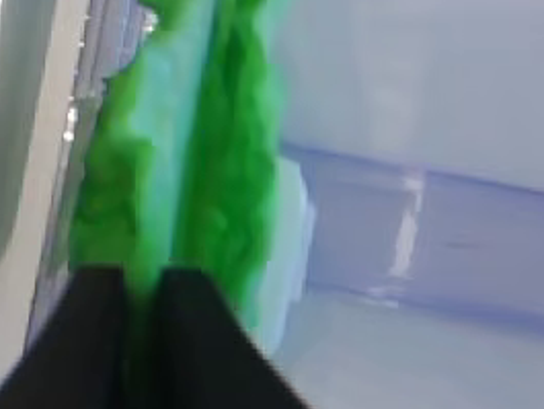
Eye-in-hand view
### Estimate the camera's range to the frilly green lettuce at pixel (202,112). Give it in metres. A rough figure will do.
About 0.15 metres from the camera.

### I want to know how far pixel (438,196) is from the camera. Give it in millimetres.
Estimated at 244 millimetres.

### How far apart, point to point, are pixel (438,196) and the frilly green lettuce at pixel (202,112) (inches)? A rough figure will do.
Just about 4 inches.

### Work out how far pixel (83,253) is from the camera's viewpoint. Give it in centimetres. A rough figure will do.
13 centimetres or so.

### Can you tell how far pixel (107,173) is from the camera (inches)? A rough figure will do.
Around 5 inches.

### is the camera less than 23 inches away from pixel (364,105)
Yes

